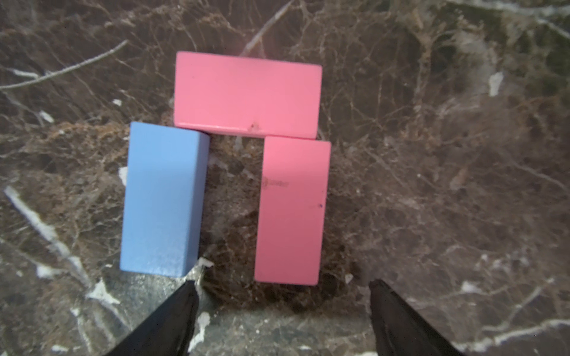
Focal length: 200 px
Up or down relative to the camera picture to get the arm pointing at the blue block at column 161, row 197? up
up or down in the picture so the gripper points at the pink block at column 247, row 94 up
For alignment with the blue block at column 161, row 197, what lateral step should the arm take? 5.2 cm left
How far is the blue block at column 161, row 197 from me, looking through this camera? ~8.5 cm
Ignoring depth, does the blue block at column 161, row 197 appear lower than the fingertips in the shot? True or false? false
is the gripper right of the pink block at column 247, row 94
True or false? true
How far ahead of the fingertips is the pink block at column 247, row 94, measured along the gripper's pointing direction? ~2.6 cm
